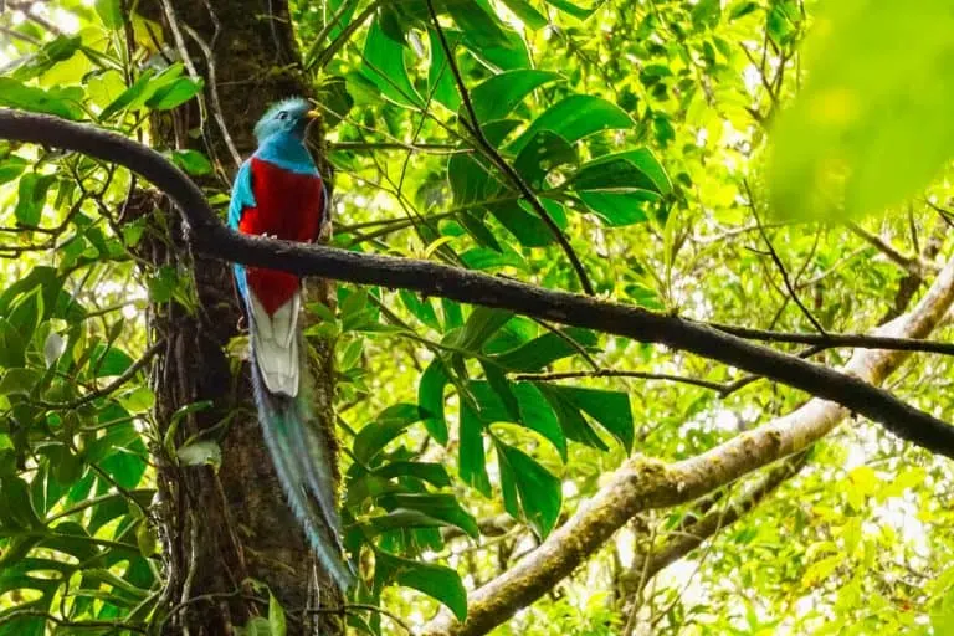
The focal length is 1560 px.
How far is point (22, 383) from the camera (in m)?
2.383
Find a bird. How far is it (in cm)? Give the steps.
Location: (277, 313)
Edge pixels: (270, 108), (344, 589)
Apparent span = sqrt((344 - 270)^2 + (589 - 108)^2) = 487 px
True span ≈ 78.4 cm
Depth = focal length * true span / apparent span = 1560 * 78.4 / 487 = 251.1 cm
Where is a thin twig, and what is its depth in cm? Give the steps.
Location: (620, 374)
Edge pixels: (513, 377), (727, 386)
Apparent span = sqrt((727 - 513)^2 + (386 - 377)^2) = 214 px
True span ≈ 28.7 cm
Depth = focal length * true span / apparent span = 1560 * 28.7 / 214 = 209.2 cm
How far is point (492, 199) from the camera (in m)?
2.744
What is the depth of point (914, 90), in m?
1.087
